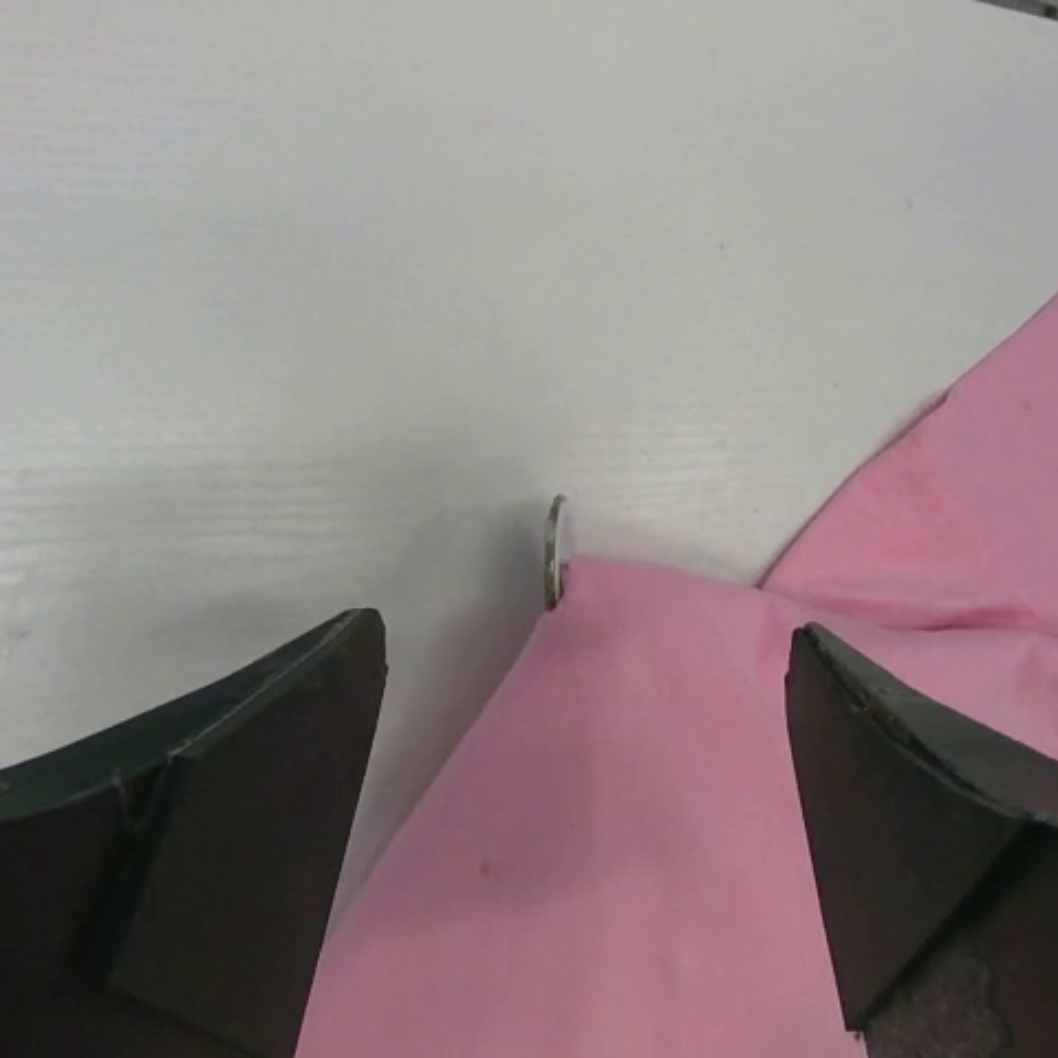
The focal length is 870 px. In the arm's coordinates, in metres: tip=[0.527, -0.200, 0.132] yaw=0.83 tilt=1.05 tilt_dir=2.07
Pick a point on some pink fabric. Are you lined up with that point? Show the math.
Pink fabric: pixel (594, 891)
Spot straight below the gripper: (404, 625)
Offset right in the image ≈ 0.065 m
Offset up in the image ≈ -0.084 m
Image right, in the arm's axes = (cos(yaw), sin(yaw)) = (cos(0.83), sin(0.83)) = (0.675, 0.738)
Image up, in the arm's axes = (-sin(yaw), cos(yaw)) = (-0.738, 0.675)
Move = offset right · image right + offset up · image up = 0.065 · (0.675, 0.738) + (-0.084) · (-0.738, 0.675) = (0.106, -0.009) m
Goal = tip + move = (0.527, -0.200) + (0.106, -0.009) = (0.633, -0.209) m
Length of the move = √(0.106² + (-0.009)²) = 0.106 m
Lined up (within 0.02 m)? 0.106 ≥ 0.02, so no
